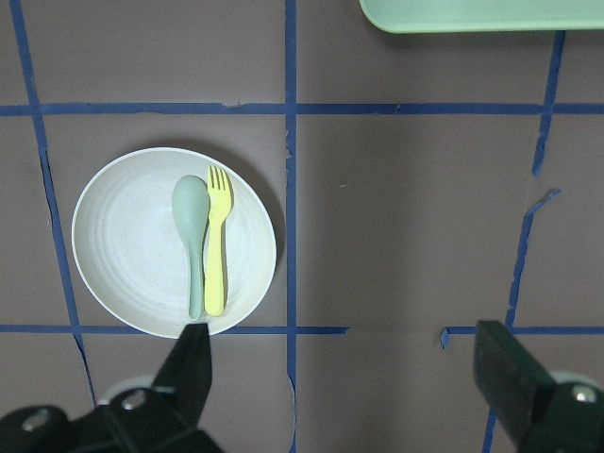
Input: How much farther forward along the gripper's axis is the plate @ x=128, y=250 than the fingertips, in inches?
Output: 11.2 in
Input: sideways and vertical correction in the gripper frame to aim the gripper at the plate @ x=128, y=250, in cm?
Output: Left by 20.3 cm, down by 4.8 cm
